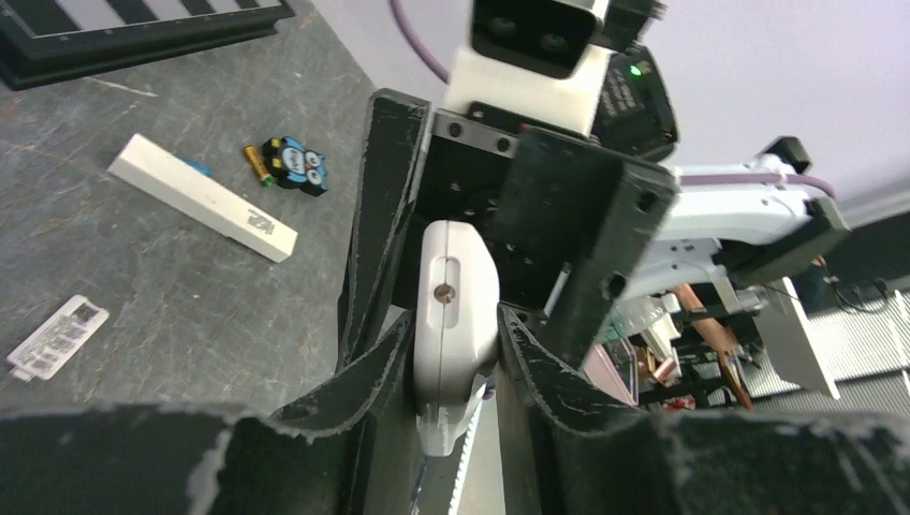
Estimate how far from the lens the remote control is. ~4.4 inches
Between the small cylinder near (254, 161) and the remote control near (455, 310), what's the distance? ~16.6 inches
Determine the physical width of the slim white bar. ~1.4 inches
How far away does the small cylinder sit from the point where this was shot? ~18.2 inches
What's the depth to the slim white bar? ~15.0 inches
